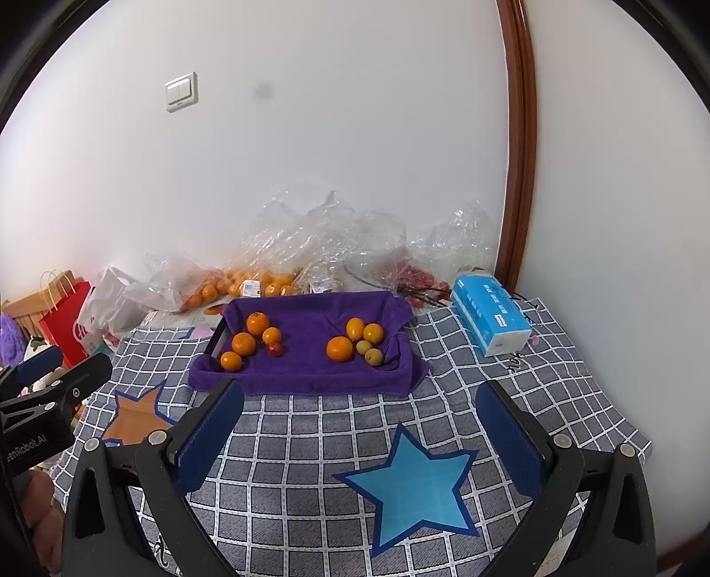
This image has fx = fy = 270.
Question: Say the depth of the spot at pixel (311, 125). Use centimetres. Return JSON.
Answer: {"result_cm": 49}

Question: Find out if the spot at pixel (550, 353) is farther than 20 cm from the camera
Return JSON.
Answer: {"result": true}

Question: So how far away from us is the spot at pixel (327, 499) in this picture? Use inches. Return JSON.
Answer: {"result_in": 9}

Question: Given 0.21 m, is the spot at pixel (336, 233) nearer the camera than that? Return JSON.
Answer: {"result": false}

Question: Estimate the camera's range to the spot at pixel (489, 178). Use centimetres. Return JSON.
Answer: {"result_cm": 57}

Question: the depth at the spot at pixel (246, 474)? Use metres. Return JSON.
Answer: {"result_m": 0.26}

